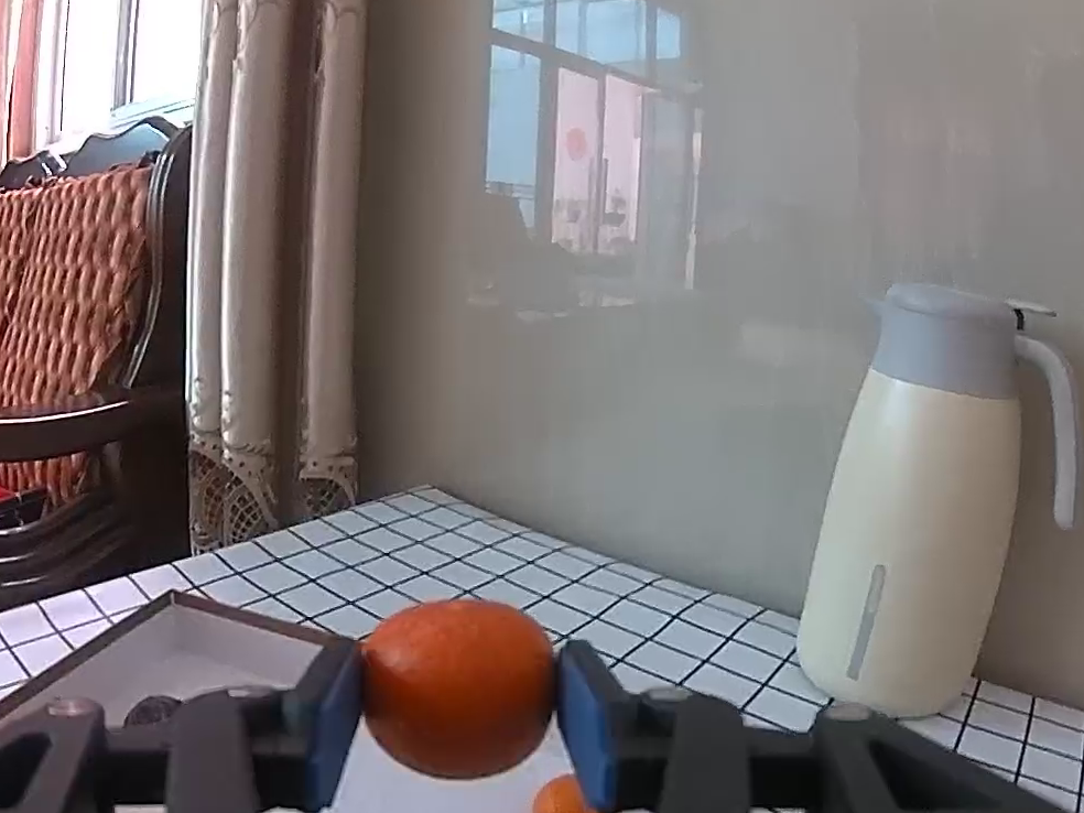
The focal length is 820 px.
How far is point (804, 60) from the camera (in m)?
0.541
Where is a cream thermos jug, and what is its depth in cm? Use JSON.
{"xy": [919, 512], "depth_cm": 44.4}
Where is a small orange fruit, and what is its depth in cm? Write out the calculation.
Location: (459, 676)
Endpoints: (459, 600), (459, 778)
Size in pixels = 778 - 600 = 178 px
Real size ≈ 3.0 cm
Depth = focal length * real size / size in pixels = 820 * 3.0 / 178 = 13.8 cm
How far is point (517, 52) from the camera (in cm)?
71.5
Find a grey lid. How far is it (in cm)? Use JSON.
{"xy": [943, 338], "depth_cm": 42.6}
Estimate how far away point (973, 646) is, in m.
0.463
